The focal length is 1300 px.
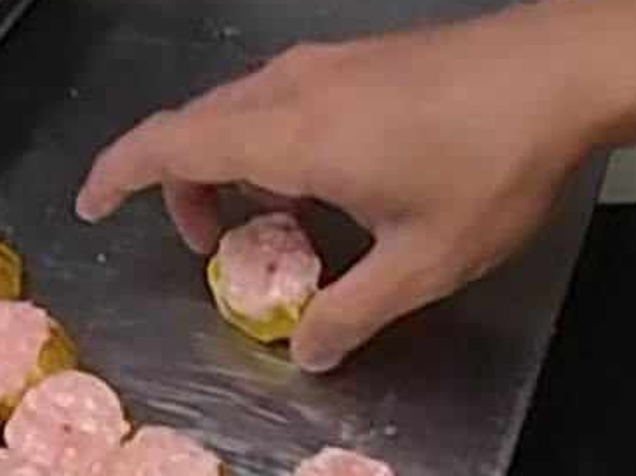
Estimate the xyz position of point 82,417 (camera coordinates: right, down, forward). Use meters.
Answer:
(-0.074, 0.056, 0.404)

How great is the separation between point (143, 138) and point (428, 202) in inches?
3.55

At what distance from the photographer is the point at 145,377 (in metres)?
0.451

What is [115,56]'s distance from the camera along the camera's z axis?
540mm

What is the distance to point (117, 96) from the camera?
0.529 m

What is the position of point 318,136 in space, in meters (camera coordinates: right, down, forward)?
(0.000, -0.030, 0.391)

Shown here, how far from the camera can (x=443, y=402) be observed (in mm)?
523

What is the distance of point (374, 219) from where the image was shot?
399 mm

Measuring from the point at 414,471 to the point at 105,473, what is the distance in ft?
0.344

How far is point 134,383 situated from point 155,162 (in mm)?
90

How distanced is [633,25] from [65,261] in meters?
0.221

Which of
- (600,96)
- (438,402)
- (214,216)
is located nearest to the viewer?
(600,96)

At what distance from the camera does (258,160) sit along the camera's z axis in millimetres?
396

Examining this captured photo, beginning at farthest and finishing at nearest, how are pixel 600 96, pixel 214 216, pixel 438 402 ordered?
pixel 438 402, pixel 214 216, pixel 600 96

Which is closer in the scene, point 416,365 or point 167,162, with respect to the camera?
point 167,162

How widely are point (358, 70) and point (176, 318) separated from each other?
0.405ft

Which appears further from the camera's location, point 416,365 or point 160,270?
point 416,365

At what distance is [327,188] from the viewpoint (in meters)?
0.395

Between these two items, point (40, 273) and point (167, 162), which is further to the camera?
point (40, 273)

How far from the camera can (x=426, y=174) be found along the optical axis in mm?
384

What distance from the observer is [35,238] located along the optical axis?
1.584 feet

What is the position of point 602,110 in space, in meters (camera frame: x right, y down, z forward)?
(0.081, -0.036, 0.376)
